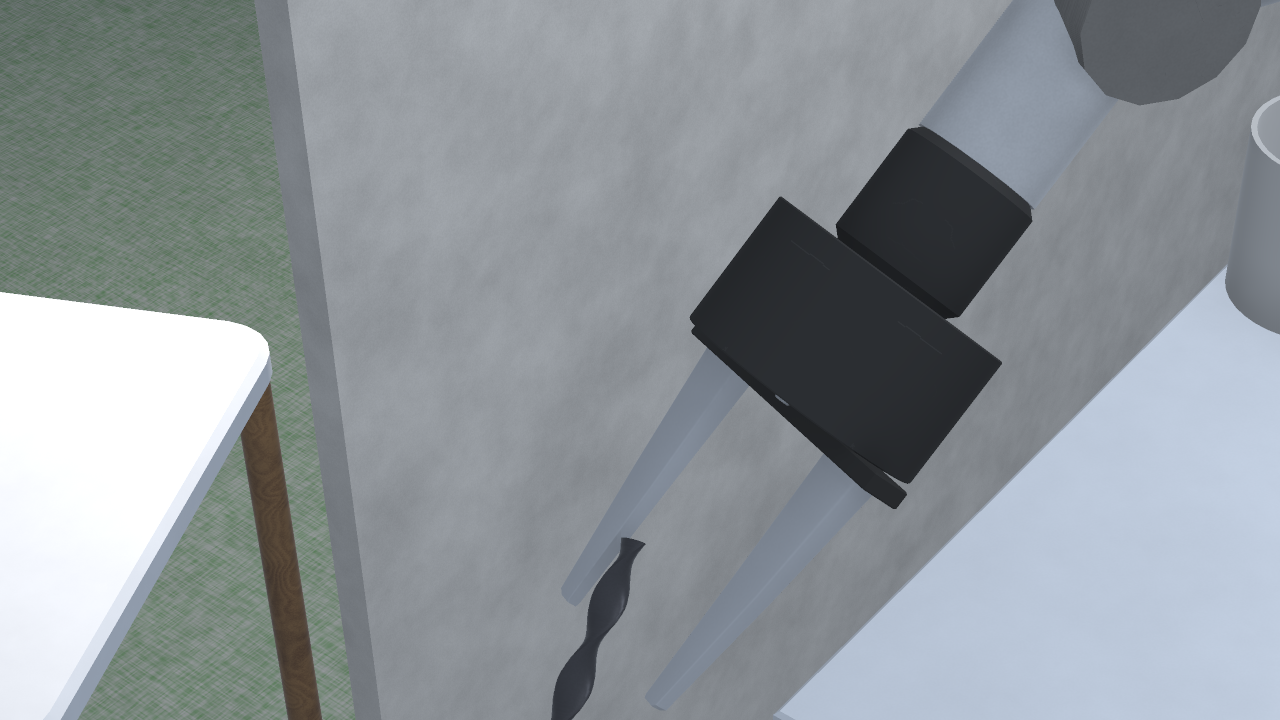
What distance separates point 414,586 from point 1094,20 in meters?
0.604

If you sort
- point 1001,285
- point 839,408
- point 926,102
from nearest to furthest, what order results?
point 839,408 < point 926,102 < point 1001,285

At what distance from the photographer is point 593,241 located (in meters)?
1.155

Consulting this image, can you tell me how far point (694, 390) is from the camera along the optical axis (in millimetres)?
703

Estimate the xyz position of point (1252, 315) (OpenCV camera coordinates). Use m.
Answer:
(0.311, -0.023, 1.165)

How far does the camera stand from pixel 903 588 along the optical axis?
1019mm

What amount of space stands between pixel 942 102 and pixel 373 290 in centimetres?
42.6

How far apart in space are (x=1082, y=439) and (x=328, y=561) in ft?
3.903

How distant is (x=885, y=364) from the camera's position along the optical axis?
0.632 m

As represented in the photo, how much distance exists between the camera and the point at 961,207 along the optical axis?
2.114 ft

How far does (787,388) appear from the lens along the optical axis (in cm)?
63.4

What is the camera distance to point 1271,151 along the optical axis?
46.21 inches

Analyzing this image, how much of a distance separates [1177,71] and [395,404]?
512mm

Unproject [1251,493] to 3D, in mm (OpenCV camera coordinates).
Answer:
(283, 62, 1064)

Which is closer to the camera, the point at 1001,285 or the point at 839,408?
the point at 839,408

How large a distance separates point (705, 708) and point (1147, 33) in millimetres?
892

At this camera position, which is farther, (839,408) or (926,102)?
(926,102)

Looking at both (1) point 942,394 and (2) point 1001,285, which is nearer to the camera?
(1) point 942,394

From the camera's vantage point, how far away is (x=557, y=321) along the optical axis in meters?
1.157

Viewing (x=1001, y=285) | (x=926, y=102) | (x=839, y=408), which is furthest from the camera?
(x=1001, y=285)

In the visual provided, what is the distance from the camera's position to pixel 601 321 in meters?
1.190

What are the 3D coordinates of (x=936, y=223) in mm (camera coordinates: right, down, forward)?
(83, -38, 645)

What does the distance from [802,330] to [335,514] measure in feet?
1.651
